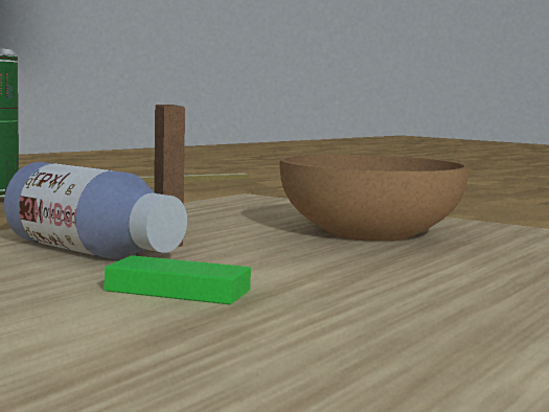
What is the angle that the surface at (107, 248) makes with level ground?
51 deg
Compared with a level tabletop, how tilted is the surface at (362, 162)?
87 deg
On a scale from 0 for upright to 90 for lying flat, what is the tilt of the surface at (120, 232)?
17 deg
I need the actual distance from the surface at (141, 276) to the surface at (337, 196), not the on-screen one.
16.6 cm
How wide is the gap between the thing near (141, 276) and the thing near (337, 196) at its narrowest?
12.7 cm
